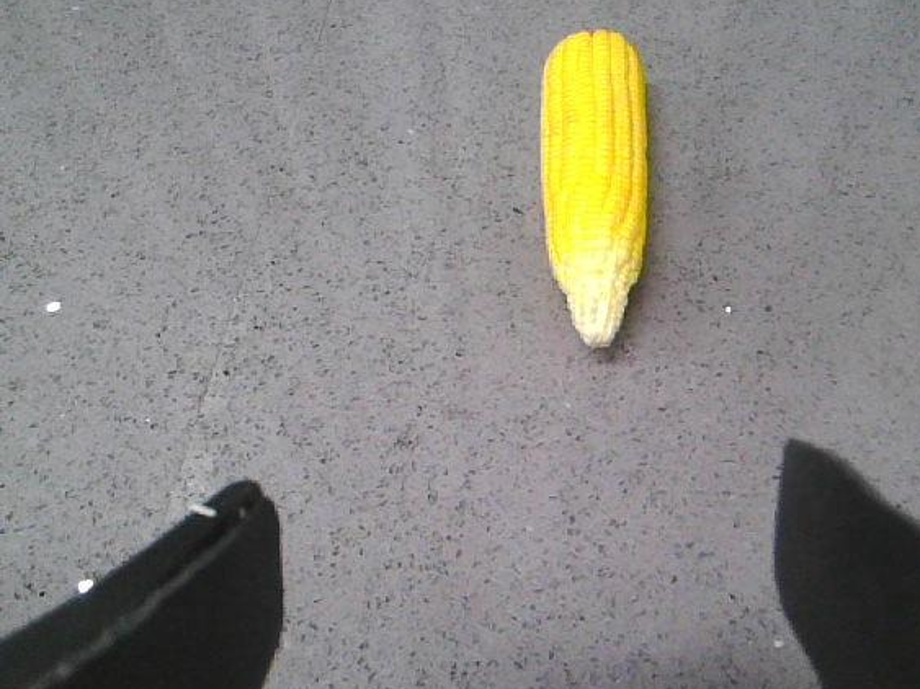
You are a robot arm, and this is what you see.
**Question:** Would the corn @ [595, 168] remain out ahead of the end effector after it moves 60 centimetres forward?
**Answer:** No

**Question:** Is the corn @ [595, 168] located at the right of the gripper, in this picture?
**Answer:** Yes

